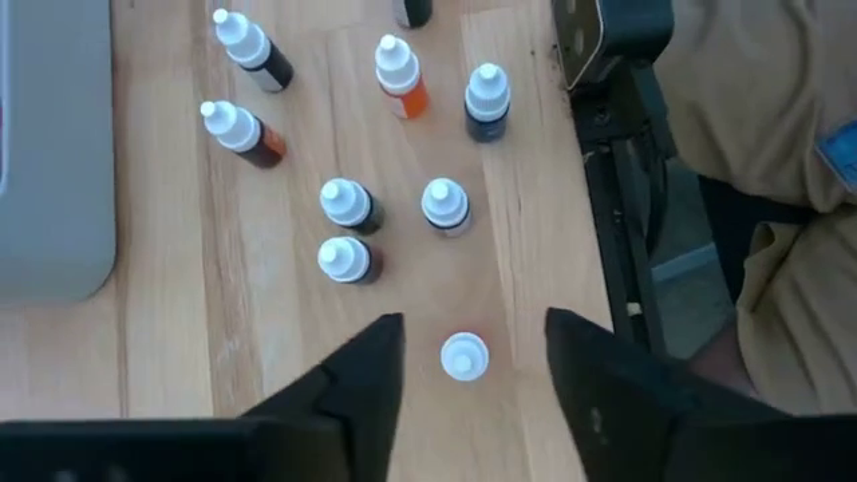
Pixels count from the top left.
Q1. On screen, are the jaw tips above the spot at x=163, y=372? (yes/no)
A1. Yes.

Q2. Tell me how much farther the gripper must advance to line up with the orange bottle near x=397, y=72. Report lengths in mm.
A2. I'd say 87 millimeters.

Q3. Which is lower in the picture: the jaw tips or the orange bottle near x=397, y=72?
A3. The jaw tips are lower in the picture.

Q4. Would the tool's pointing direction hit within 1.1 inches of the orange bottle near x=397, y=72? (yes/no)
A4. No.

